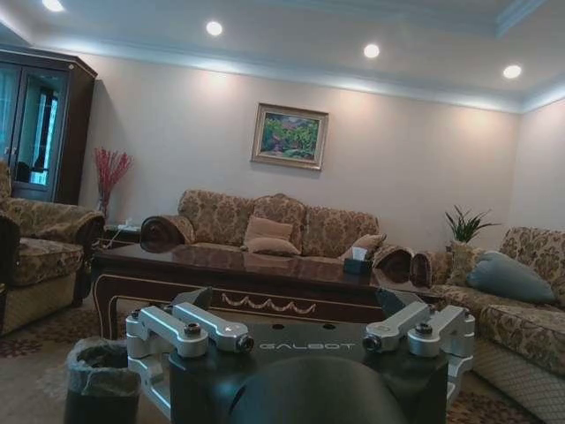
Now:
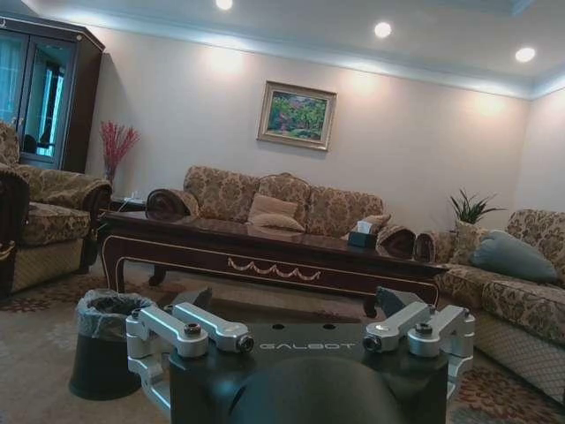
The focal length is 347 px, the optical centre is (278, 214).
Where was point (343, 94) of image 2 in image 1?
[335, 114]
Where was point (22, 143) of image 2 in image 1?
[15, 172]
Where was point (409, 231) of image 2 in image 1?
[405, 251]
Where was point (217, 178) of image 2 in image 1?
[212, 202]
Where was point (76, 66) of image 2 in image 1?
[68, 95]
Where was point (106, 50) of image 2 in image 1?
[98, 77]
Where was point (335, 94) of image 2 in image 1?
[327, 114]
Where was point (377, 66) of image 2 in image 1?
[368, 86]
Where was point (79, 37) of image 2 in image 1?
[71, 66]
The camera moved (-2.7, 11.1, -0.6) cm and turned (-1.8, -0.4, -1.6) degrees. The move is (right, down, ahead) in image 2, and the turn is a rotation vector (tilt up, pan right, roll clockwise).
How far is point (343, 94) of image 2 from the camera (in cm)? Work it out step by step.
Match in image 1: (335, 114)
Lens distortion: small
With the camera's turn undone = (335, 114) rotated by (1.8, 0.4, 1.6) degrees = (341, 104)
Shift in y = 104 − 94 = 10 px
Pixels from centre = 104 − 214 = -110 px
Depth = (focal length × move down − pixels from centre × move ahead) ÷ shift = (347 × 11.1 − (-110) × (-0.6)) ÷ 10 = (3851.7 − 66) ÷ 10 = 3785.7 ÷ 10 = 378.6 cm
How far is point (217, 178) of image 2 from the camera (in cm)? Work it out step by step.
Match in image 1: (212, 202)
Lens distortion: small
With the camera's turn undone = (212, 202) rotated by (1.8, 0.4, 1.6) degrees = (215, 189)
Shift in y = 189 − 178 = 11 px
Pixels from centre = 189 − 214 = -25 px
Depth = (focal length × move down − pixels from centre × move ahead) ÷ shift = (347 × 11.1 − (-25) × (-0.6)) ÷ 11 = (3851.7 − 15) ÷ 11 = 3836.7 ÷ 11 = 348.8 cm
